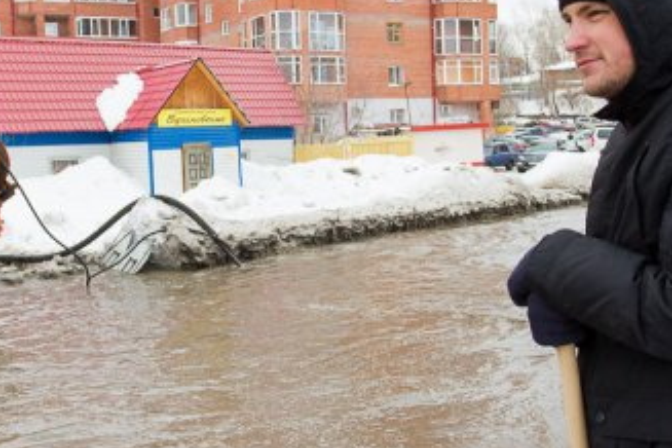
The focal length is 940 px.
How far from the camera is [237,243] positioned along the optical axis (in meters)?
17.5

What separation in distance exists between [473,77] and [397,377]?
49.0 m

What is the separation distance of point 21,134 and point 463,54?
36.8 meters

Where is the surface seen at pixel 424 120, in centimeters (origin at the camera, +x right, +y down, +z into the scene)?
(515, -607, 5507)

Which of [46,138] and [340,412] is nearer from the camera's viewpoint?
[340,412]

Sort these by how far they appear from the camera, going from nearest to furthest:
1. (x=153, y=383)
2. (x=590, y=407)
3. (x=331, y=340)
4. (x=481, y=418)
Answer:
(x=590, y=407) → (x=481, y=418) → (x=153, y=383) → (x=331, y=340)

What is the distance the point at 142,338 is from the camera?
10.7 meters

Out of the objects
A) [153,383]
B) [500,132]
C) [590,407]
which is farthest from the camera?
[500,132]

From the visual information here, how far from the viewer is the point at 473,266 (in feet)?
52.0

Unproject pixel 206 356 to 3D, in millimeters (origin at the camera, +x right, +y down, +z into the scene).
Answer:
(-1330, 1358, 9658)

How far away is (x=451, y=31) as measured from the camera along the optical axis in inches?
2186

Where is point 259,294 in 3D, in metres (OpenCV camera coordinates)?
(-1.10, 1.02, 13.55)

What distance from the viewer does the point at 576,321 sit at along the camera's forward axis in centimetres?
204

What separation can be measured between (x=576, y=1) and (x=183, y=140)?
2224cm

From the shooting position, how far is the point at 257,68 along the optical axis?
2944 cm

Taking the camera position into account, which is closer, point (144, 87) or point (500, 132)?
point (144, 87)

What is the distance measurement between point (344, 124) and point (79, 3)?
2392 cm

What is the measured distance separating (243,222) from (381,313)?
7062mm

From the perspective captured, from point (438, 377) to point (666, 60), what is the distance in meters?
6.82

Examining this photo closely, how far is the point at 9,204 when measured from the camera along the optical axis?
19103mm

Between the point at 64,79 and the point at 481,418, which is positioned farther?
the point at 64,79

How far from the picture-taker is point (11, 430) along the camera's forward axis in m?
7.21

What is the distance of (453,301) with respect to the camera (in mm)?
12613
